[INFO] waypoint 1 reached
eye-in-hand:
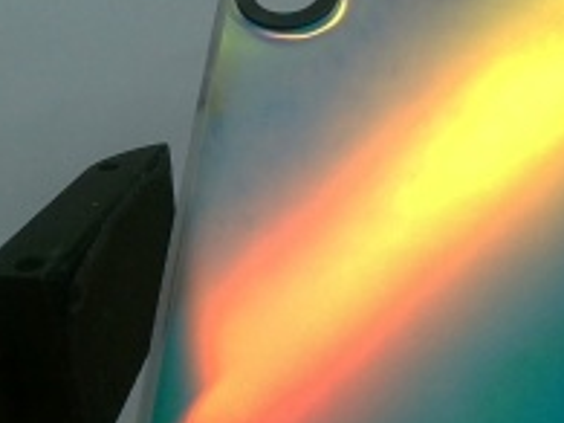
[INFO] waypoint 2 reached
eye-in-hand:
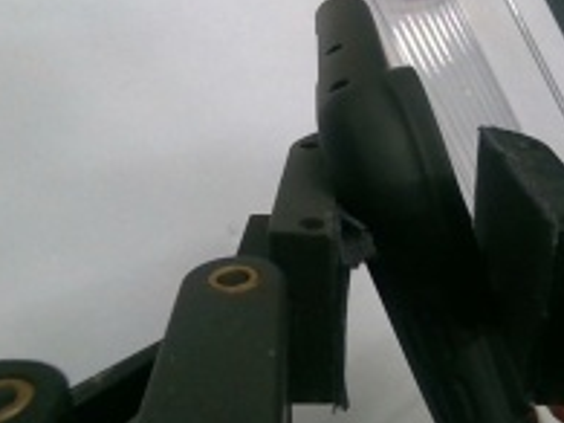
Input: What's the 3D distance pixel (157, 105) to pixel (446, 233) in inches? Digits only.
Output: 6.8
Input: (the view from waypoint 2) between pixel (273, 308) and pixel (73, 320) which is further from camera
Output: pixel (73, 320)
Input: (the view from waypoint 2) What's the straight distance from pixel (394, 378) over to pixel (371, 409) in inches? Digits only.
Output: 0.8
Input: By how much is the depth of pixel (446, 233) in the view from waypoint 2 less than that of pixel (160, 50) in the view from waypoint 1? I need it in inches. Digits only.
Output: 6.2
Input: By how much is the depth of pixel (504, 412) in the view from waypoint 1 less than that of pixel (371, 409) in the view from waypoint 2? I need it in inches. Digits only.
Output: 7.2
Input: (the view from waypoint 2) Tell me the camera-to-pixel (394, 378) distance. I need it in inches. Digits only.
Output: 10.6
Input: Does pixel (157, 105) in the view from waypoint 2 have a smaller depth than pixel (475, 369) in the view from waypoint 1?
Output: No.
